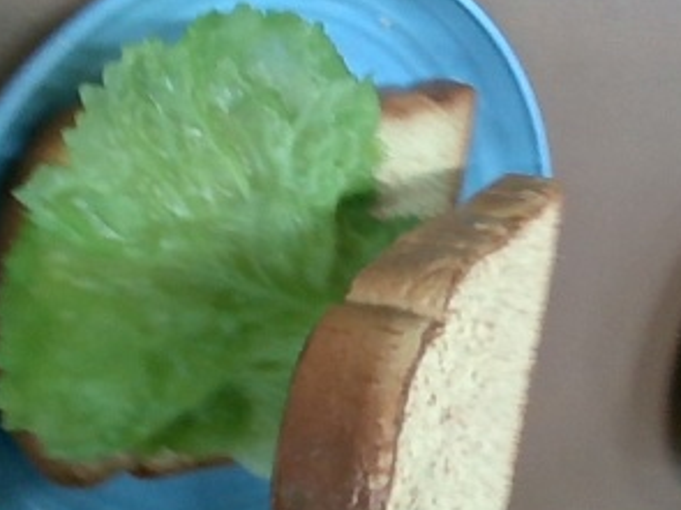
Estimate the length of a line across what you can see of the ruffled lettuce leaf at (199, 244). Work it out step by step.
Actual span ≈ 13.0 cm
Edge pixels: (56, 465), (330, 43)
Span in pixels = √((330 - 56)² + (465 - 43)²) = 503 px
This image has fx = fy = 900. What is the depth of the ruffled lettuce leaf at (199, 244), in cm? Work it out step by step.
Distance = focal length × actual span / span in pixels = 900 × 13.0 / 503 = 23.3 cm
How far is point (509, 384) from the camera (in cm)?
21.6
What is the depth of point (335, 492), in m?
0.139
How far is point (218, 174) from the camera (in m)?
0.224
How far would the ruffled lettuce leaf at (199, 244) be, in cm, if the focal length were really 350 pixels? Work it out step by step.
Distance = focal length × actual span / span in pixels = 350 × 13.0 / 503 = 9.0 cm
